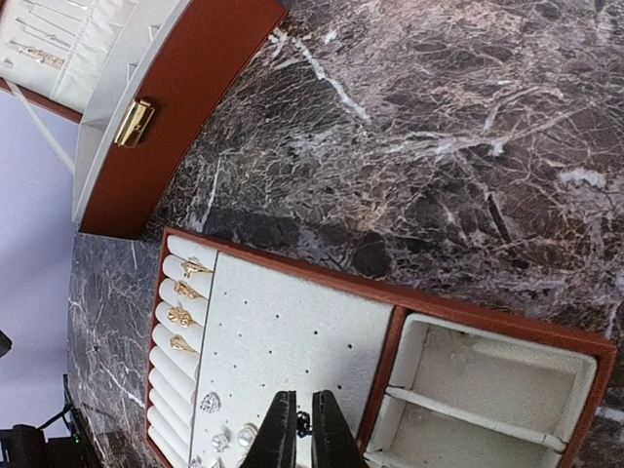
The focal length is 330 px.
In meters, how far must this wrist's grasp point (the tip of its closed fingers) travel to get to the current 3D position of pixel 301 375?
0.014

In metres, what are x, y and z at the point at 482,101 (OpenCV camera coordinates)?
(0.064, -0.047, 0.101)

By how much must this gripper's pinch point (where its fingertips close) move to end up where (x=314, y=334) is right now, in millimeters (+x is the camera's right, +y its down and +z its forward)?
(3, -19, 13)

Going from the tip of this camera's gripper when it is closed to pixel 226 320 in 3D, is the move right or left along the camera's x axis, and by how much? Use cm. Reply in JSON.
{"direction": "left", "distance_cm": 3.3}

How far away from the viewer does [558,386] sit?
0.061 meters

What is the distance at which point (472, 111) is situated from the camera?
0.103 meters

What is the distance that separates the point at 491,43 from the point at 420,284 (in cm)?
9.5

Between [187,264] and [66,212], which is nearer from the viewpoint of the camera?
[187,264]

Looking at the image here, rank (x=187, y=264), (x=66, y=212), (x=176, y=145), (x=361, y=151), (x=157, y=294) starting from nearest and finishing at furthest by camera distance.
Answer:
1. (x=361, y=151)
2. (x=187, y=264)
3. (x=157, y=294)
4. (x=176, y=145)
5. (x=66, y=212)

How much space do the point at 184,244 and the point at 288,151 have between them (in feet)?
0.241

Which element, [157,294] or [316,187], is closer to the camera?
[316,187]

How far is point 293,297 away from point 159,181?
0.181 m

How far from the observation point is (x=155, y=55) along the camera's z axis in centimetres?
16.9

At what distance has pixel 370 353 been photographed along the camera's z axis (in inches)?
3.59

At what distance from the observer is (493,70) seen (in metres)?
0.098

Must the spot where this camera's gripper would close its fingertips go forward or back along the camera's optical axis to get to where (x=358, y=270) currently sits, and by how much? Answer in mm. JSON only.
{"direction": "forward", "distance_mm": 33}

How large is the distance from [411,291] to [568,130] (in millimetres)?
74

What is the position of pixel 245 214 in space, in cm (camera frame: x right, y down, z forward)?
(-3.1, -1.1, 17.7)

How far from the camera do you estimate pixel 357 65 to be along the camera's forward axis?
0.140 meters

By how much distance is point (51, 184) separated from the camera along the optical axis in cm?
51.0

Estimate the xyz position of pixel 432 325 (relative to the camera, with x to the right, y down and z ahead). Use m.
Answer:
(0.037, 0.026, 0.089)

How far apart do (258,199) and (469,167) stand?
0.106m

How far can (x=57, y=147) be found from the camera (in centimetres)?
27.2

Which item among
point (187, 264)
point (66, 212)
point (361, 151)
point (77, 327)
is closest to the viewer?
point (361, 151)

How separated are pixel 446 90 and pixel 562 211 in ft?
0.201

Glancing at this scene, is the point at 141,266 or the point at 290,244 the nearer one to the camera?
the point at 290,244

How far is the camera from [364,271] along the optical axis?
12.5 centimetres
